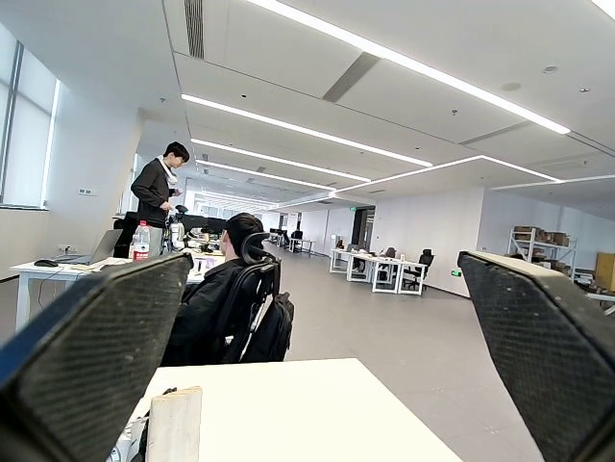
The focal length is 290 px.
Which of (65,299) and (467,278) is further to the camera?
(467,278)

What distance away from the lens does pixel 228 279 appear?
1.002m

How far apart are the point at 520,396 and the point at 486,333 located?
0.68 inches

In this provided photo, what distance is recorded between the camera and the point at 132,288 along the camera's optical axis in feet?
0.222

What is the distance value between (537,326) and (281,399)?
27.30 inches

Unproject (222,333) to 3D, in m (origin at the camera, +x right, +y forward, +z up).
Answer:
(-0.319, 0.949, -0.291)

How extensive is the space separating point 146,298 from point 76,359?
21 mm

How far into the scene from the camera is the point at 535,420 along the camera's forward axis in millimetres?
64

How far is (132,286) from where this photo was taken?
2.67 inches

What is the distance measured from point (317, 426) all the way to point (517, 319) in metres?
0.619

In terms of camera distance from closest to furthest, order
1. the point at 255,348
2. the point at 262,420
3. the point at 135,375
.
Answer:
the point at 135,375, the point at 262,420, the point at 255,348

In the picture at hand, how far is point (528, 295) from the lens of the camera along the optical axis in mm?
66

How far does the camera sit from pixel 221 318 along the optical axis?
0.953m

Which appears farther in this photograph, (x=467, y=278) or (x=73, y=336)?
(x=467, y=278)

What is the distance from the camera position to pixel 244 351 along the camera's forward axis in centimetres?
96.7

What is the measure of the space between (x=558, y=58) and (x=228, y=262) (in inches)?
111.30

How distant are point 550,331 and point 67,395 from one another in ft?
0.303

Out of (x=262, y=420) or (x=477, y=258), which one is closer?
(x=477, y=258)

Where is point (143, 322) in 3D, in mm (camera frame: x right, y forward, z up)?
(-44, 72, -19)

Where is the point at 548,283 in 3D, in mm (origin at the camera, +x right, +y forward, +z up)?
(49, 63, -9)

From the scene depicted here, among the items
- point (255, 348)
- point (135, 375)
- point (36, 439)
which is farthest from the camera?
point (255, 348)

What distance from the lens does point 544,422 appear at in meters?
0.061

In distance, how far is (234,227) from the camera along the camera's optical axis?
1193mm
